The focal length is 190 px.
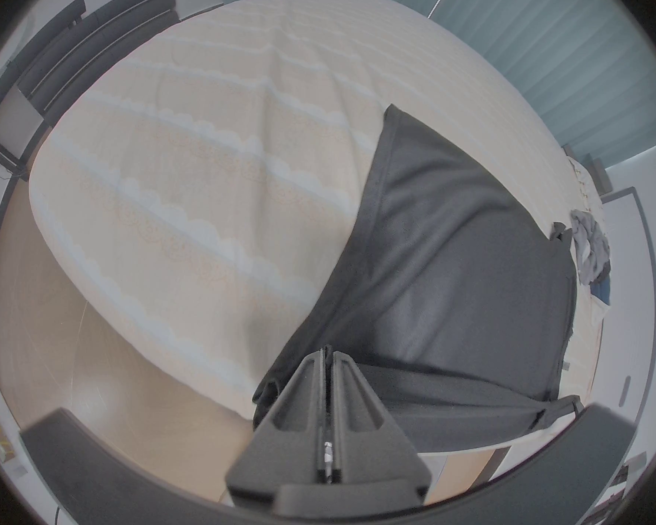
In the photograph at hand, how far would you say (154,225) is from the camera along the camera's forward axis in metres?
0.112

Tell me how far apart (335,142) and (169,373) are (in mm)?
238

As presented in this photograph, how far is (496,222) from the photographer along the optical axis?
190mm

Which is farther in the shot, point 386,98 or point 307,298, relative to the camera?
point 386,98

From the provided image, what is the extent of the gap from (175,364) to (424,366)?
7.76 inches

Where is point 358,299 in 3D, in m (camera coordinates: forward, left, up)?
(0.136, -0.022, -0.027)

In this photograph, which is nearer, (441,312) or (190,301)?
(190,301)

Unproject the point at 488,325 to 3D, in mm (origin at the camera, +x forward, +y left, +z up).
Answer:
(166, -175, -70)

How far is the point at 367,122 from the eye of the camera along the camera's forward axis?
0.170m

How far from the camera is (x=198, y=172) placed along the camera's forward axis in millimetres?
124

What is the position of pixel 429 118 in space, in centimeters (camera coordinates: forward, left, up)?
(19.7, -13.4, 18.9)

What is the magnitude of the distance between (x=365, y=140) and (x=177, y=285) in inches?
7.98

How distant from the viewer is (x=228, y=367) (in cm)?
11.4

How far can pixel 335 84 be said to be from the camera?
0.168 m

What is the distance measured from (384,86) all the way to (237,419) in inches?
15.21

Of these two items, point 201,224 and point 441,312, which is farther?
point 441,312

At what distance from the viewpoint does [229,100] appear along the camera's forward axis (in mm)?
138

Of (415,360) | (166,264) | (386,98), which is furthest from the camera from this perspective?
(386,98)

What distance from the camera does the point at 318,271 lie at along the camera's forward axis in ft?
0.454

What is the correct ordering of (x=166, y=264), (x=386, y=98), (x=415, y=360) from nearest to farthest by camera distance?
(x=166, y=264)
(x=415, y=360)
(x=386, y=98)

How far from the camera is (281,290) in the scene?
0.130m

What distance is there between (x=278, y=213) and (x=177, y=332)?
0.369ft

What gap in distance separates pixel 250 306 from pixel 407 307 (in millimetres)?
117
